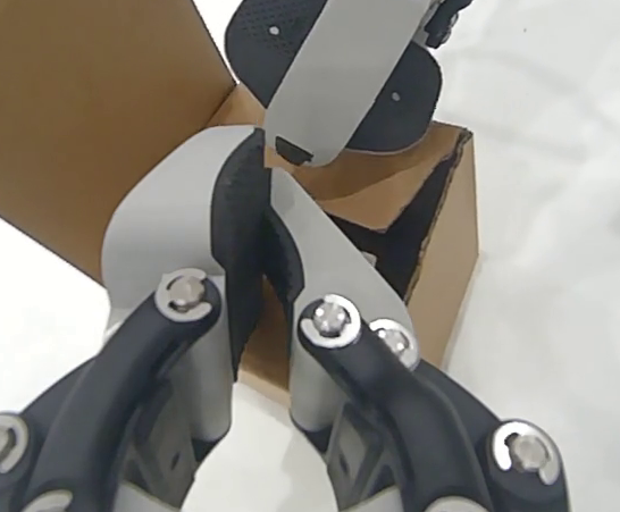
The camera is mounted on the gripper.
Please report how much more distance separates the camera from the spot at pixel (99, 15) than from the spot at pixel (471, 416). roughly 3.0 cm
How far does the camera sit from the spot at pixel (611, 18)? roughly 24.3 cm
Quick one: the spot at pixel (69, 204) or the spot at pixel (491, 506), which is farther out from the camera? the spot at pixel (69, 204)
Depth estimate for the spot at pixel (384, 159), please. roughly 15.9 cm
